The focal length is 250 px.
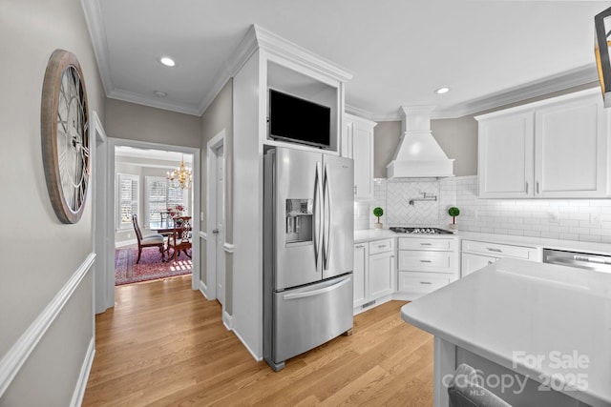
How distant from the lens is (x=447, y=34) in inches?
81.8

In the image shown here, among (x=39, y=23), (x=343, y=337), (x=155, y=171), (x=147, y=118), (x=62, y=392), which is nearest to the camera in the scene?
(x=39, y=23)

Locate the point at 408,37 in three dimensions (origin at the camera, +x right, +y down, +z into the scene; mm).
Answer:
(861, -1394, 2117)

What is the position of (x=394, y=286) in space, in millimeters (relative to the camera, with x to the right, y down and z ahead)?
(1192, 1109, 3369)

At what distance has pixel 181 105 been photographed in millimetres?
3518

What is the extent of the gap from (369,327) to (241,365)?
1360 mm

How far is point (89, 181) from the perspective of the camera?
184cm

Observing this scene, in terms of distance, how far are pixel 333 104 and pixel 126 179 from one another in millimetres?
7041

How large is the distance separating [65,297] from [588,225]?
14.7 feet

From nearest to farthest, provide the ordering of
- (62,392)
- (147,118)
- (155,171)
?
(62,392) → (147,118) → (155,171)

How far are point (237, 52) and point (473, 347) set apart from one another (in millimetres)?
2641

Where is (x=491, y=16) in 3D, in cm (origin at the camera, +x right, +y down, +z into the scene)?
(138, -139, 187)

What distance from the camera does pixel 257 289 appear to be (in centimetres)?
209

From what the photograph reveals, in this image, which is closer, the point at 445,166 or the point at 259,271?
the point at 259,271

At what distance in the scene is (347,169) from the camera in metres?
2.42

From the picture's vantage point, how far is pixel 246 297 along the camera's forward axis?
226cm

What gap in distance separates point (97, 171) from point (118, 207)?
201 inches

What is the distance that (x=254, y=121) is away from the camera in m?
2.11

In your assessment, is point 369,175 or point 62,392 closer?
point 62,392

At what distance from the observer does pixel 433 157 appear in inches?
137

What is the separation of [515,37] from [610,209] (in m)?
2.04

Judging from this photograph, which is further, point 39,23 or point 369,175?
point 369,175

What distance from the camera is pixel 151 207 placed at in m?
7.77
